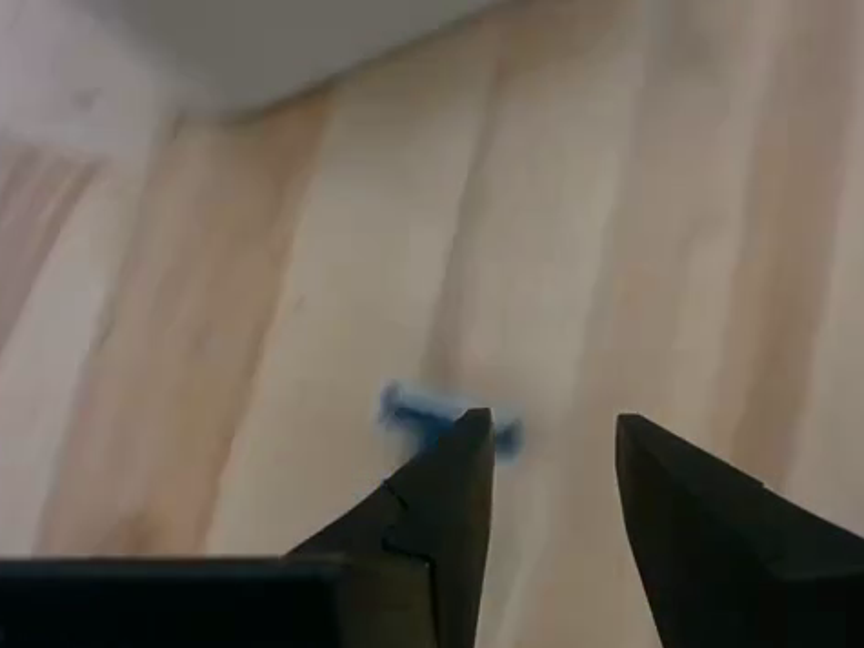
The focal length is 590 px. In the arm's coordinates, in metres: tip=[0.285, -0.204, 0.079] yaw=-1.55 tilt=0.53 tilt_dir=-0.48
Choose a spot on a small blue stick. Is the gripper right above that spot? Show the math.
Small blue stick: pixel (430, 410)
Where the gripper would land: (476, 422)
Offset right in the image ≈ -0.014 m
Offset up in the image ≈ 0.003 m
Image right, in the arm's axes = (cos(yaw), sin(yaw)) = (cos(-1.55), sin(-1.55)) = (0.021, -1.000)
Image up, in the arm's axes = (-sin(yaw), cos(yaw)) = (1.000, 0.021)
Move = offset right × image right + offset up × image up = -0.014 × (0.021, -1.000) + 0.003 × (1.000, 0.021) = (0.003, 0.014) m
Goal = tip + move = (0.285, -0.204) + (0.003, 0.014) = (0.288, -0.190) m
Distance to move = √(0.003² + 0.014²) = 0.014 m
Lined up (within 0.02 m)? 0.014 < 0.02, so yes
